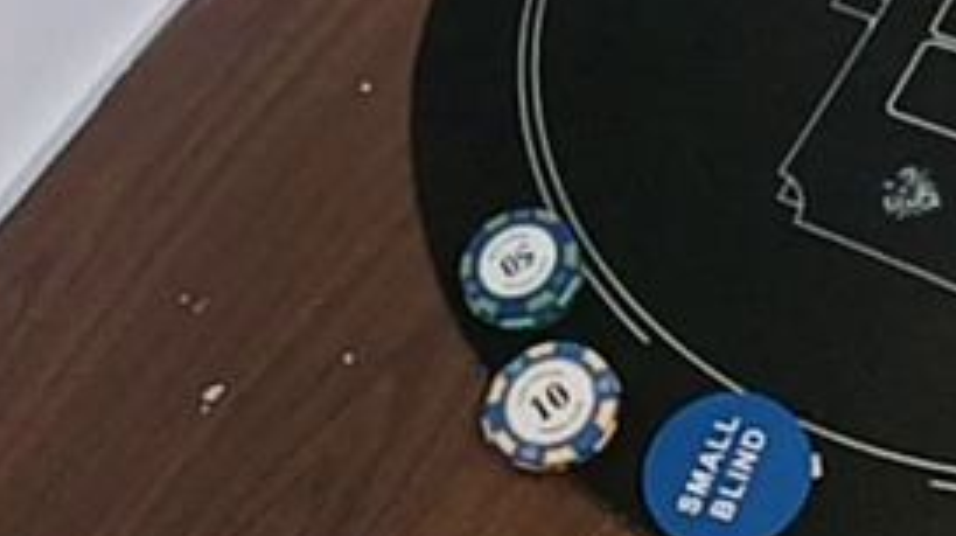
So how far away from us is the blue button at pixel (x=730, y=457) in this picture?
32.3 cm.
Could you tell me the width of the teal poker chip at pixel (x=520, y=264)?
4.1 cm.
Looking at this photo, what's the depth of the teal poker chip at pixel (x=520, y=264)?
38.0 cm.
